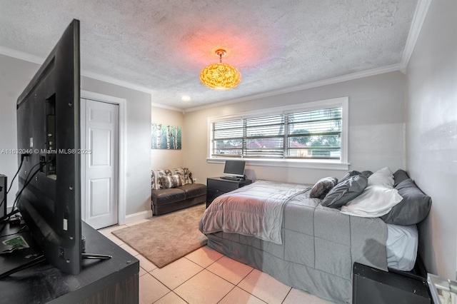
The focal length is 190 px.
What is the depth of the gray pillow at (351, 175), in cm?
261.5
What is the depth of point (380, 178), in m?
2.283
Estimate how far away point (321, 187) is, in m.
2.299
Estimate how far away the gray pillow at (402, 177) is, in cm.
236.5
